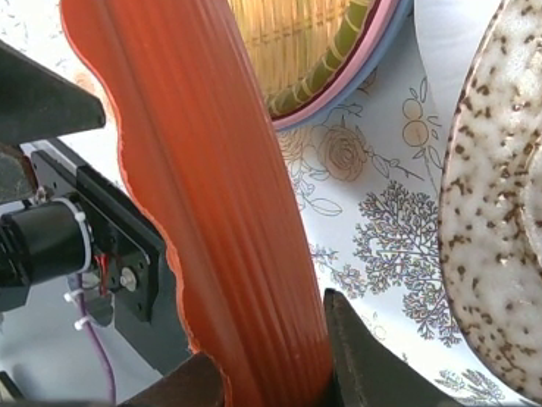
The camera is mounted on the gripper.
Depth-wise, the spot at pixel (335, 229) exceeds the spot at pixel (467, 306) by 13cm.
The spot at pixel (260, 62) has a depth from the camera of 26cm.
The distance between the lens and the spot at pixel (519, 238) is 16cm.
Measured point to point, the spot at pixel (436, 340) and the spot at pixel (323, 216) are 8cm apart.
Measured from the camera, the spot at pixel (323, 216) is 29cm away.
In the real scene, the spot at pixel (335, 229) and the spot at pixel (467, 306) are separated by 13cm, point to point.
